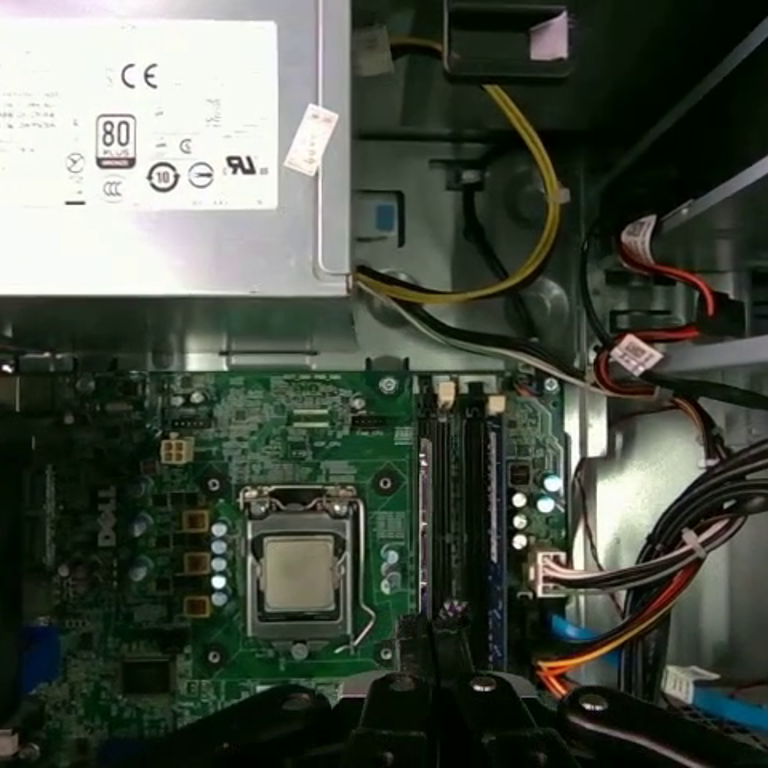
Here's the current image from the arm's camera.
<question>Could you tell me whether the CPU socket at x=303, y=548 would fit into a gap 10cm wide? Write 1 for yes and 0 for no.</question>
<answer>1</answer>
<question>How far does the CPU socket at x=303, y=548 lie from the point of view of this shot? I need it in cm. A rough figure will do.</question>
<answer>In this image, the depth of the CPU socket at x=303, y=548 is roughly 27cm.</answer>
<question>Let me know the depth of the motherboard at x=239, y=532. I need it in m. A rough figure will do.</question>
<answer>The motherboard at x=239, y=532 is at a depth of 0.28m.</answer>
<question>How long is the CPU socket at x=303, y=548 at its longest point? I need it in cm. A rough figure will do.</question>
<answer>Taking its longest dimension, the CPU socket at x=303, y=548 measures about 7cm.</answer>
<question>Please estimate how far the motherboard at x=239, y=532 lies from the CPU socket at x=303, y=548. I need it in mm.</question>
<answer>Measured point to point, the motherboard at x=239, y=532 and the CPU socket at x=303, y=548 are 30mm apart.</answer>
